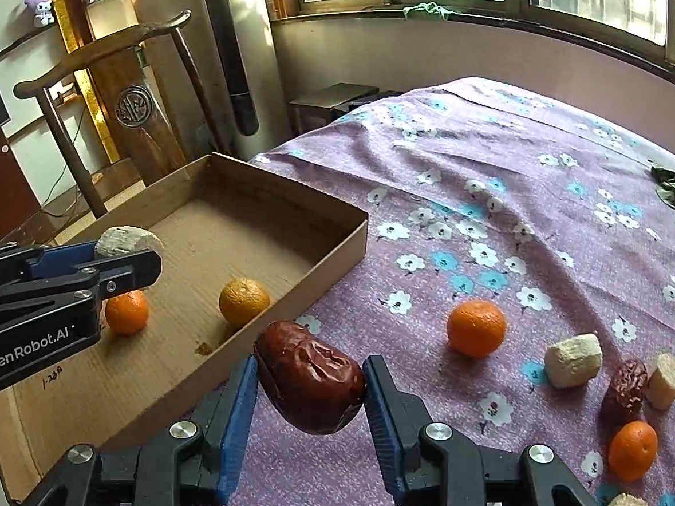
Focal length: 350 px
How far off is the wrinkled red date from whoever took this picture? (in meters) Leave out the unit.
0.108
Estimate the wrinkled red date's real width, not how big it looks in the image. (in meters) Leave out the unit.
0.029
